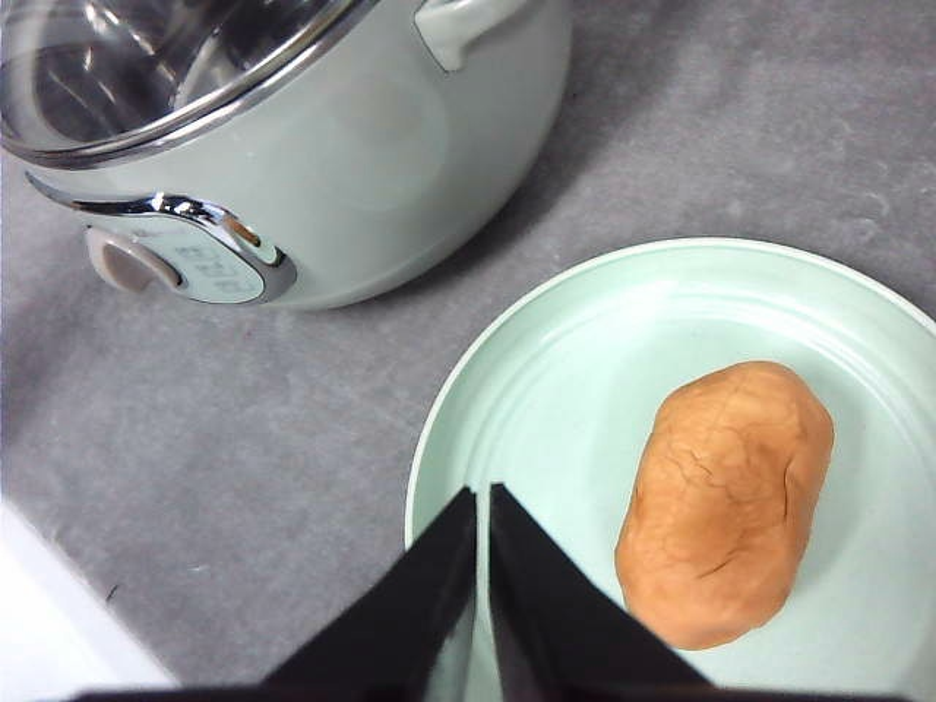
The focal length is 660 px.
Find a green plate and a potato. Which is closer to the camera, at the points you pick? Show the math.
Green plate: pixel (544, 410), depth ≈ 27.0 cm
Potato: pixel (712, 540), depth ≈ 18.0 cm
Compare the depths: 18.0 < 27.0
Closer: potato
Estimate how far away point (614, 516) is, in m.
0.248
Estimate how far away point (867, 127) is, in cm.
27.2
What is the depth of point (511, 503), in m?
0.116
